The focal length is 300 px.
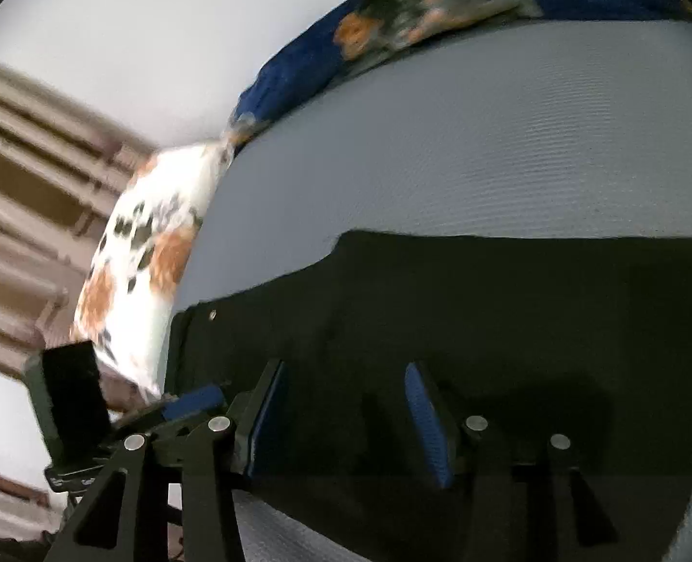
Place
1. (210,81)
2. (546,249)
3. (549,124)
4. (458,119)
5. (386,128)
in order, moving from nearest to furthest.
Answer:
(546,249) < (549,124) < (458,119) < (386,128) < (210,81)

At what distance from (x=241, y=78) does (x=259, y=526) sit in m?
0.792

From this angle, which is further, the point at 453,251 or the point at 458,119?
the point at 458,119

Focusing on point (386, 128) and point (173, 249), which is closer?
point (386, 128)

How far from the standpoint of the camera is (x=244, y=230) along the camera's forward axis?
0.421 meters

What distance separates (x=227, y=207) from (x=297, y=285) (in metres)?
0.343

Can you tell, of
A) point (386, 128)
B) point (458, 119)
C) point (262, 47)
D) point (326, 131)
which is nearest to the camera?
point (458, 119)

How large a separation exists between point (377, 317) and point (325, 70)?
16.35 inches

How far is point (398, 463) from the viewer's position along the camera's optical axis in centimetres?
14.8

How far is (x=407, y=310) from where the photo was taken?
191mm

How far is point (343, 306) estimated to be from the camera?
0.225 m

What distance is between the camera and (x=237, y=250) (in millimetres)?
412

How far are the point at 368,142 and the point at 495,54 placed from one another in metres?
0.186

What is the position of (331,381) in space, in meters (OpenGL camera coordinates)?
(-0.011, -0.071, -0.205)

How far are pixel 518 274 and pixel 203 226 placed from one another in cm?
60.4

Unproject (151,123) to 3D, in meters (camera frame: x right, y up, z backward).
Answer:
(-0.620, 0.512, -0.716)

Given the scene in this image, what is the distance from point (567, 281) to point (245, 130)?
0.639 m

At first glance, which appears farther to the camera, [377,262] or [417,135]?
[417,135]

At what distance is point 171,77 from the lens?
21.51 inches

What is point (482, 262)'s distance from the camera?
168 mm

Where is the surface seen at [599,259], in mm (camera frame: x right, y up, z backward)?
(139, 13, -121)

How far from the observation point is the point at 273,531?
0.184 meters

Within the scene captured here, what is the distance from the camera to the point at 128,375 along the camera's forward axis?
566 millimetres
